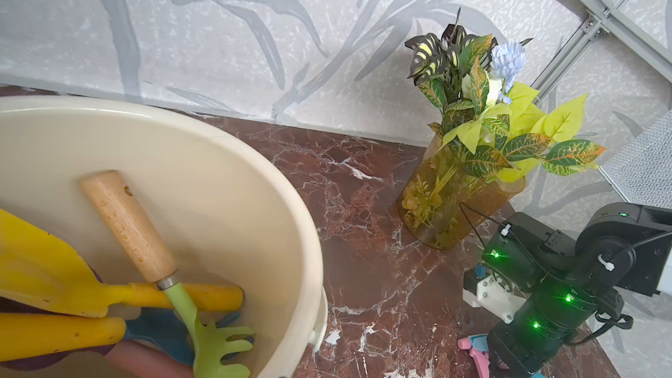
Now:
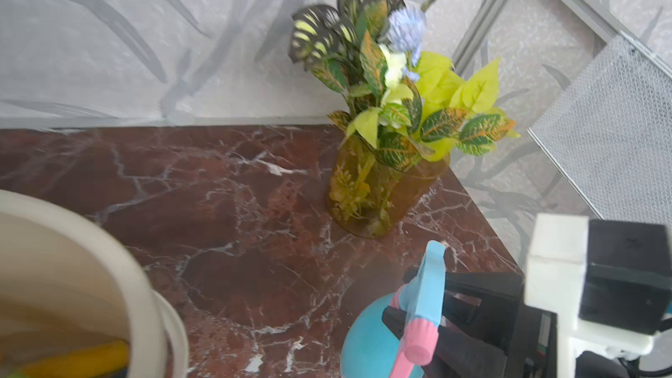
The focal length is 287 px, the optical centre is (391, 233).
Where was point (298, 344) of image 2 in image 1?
[370, 329]
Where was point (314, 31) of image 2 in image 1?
[430, 53]
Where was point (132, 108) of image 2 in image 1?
[252, 106]
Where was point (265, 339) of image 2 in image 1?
[343, 317]
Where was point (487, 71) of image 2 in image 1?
[572, 105]
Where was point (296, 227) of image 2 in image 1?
[373, 225]
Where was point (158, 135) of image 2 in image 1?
[269, 130]
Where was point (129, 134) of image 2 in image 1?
[248, 126]
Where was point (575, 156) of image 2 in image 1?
[645, 199]
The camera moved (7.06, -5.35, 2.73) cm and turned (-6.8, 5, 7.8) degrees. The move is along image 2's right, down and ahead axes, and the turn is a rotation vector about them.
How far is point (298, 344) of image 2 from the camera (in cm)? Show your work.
Match in image 1: (370, 329)
Lens distortion: small
Corrected for the turn = (370, 329) rotated by (6.8, -5, -7.8) degrees = (356, 297)
Parallax in x = 356 - 298 = 58 px
Pixels from centre = 356 - 391 = -35 px
Depth = (focal length * move right - pixels from centre * move ahead) / parallax = (287 * 7.06 - (-35) * 2.73) / 58 = (2026.22 - (-95.55)) / 58 = 2121.77 / 58 = 36.6 cm
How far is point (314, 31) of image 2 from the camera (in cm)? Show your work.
Match in image 1: (430, 53)
Lens distortion: small, but non-square pixels can throw off triangulation
Depth: about 31.1 cm
